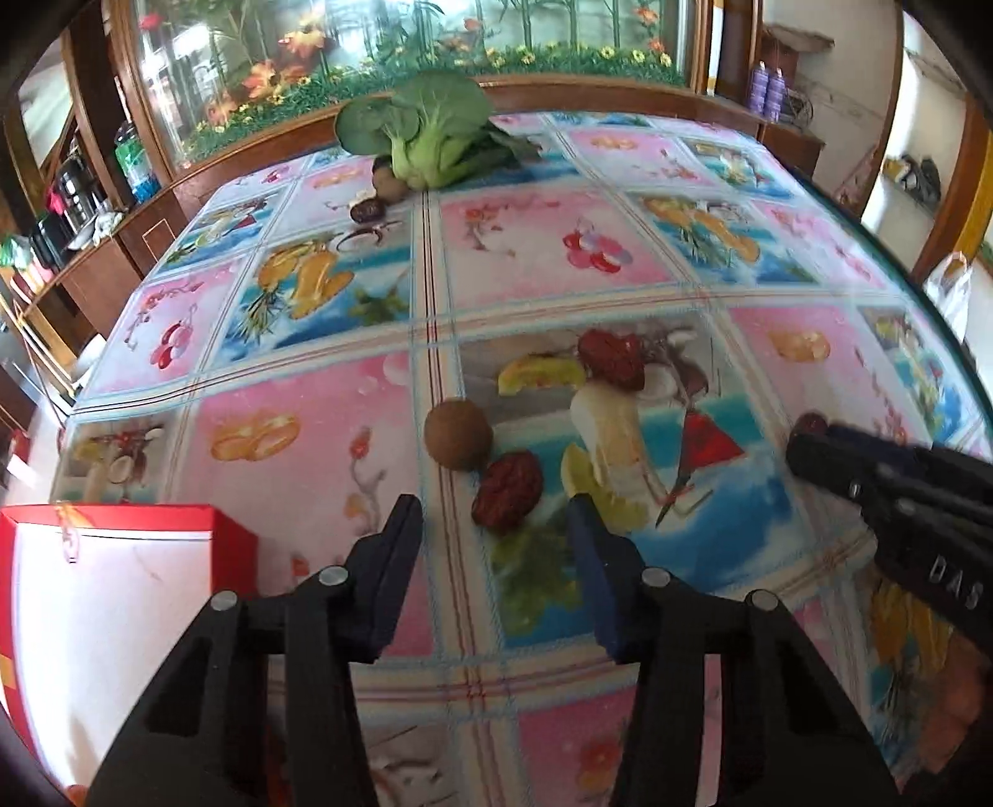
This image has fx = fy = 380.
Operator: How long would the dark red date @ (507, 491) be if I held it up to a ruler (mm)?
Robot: approximately 28 mm
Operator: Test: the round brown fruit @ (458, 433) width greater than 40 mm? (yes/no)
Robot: no
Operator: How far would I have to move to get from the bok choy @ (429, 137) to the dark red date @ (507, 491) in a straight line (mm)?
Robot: approximately 253 mm
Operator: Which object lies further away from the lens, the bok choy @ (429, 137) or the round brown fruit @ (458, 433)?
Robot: the bok choy
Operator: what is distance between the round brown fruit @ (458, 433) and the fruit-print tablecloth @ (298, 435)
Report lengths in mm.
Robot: approximately 75 mm
